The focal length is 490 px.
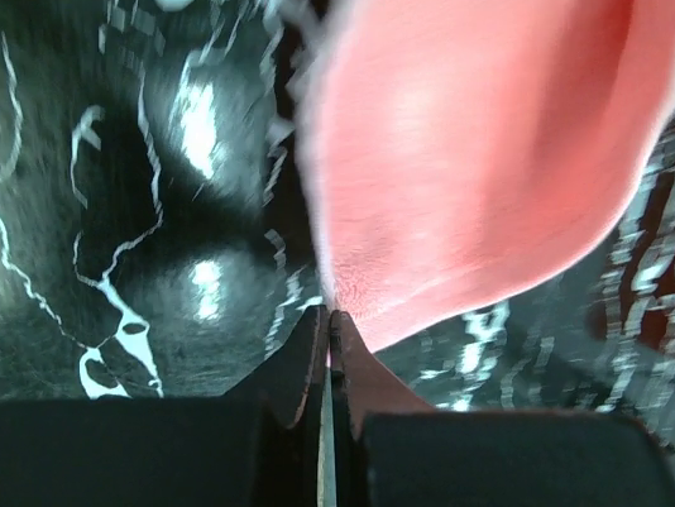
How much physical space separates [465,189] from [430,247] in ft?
0.074

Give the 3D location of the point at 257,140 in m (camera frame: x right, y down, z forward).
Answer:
(-0.026, -0.037, 0.161)

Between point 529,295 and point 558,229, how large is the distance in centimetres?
8.4

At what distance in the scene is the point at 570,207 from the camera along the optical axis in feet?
0.569

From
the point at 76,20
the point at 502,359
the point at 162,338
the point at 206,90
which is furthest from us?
the point at 502,359

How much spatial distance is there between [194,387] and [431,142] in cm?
12.3

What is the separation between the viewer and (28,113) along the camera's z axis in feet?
0.431

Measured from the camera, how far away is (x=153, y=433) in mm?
33

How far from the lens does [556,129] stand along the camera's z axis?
0.170 metres

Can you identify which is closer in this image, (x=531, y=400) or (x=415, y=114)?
(x=415, y=114)

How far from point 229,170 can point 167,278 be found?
4.2 cm

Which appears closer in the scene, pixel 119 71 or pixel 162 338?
pixel 119 71

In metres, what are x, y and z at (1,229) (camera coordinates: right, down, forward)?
(-0.095, -0.007, 0.138)

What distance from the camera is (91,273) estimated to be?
0.154 m

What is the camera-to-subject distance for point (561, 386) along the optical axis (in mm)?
297

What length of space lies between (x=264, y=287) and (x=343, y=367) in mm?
91

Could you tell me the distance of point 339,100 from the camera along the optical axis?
143 millimetres

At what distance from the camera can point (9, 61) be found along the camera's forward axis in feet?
0.413

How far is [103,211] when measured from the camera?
148 millimetres

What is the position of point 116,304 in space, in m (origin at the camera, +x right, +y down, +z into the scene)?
(-0.072, 0.017, 0.161)

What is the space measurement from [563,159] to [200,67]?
125mm

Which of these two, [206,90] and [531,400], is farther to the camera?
[531,400]

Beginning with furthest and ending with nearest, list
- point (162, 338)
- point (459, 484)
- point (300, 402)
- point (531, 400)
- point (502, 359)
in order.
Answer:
1. point (531, 400)
2. point (502, 359)
3. point (162, 338)
4. point (300, 402)
5. point (459, 484)
